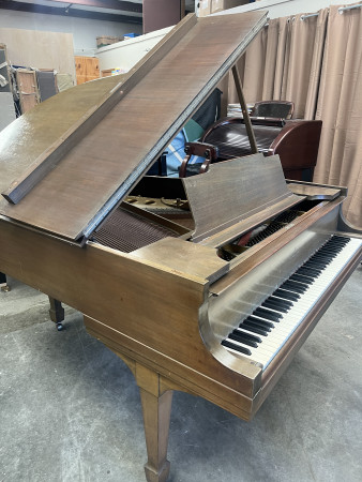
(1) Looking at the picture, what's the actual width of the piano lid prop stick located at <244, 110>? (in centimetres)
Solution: Approximately 3 cm.
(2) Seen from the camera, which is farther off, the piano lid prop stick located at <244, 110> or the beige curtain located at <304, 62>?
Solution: The more distant is the beige curtain.
